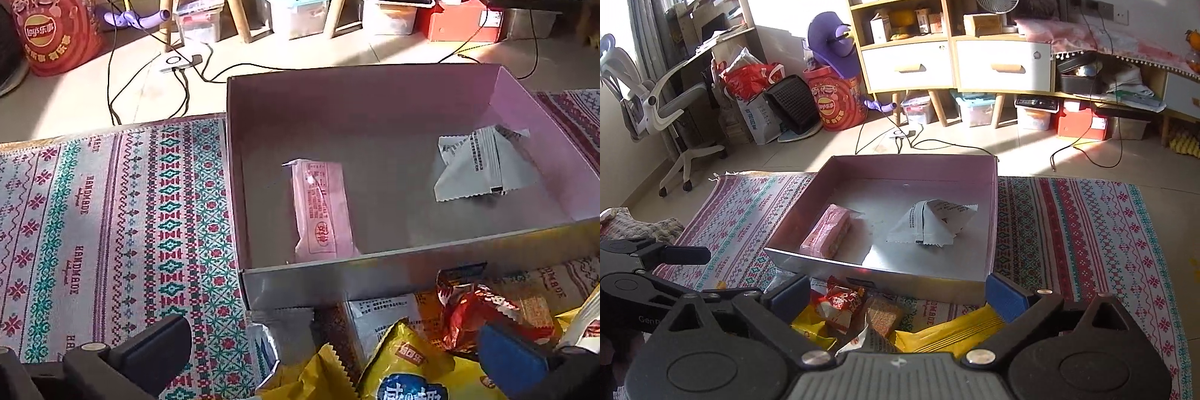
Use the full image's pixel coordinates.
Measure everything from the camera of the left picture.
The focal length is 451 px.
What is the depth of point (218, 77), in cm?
101.2
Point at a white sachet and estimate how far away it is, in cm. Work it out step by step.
Position in the image: (488, 167)
Edges: (479, 128), (487, 194)
Apparent span = √((487 − 479)² + (194 − 128)²) = 66 px
True span ≈ 4.5 cm
Distance from the camera = focal length × true span ÷ apparent span = 451 × 4.5 ÷ 66 = 30.8 cm
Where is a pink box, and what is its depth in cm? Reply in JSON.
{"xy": [410, 269], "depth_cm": 24.2}
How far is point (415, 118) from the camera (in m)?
0.39
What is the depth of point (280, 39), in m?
1.15
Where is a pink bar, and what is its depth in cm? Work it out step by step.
Position in the image: (318, 209)
Edges: (295, 212), (347, 205)
Apparent span = √((347 − 295)² + (212 − 205)²) = 52 px
True span ≈ 3.1 cm
Distance from the camera = focal length × true span ÷ apparent span = 451 × 3.1 ÷ 52 = 26.9 cm
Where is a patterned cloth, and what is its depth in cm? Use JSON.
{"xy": [95, 215], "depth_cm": 29.7}
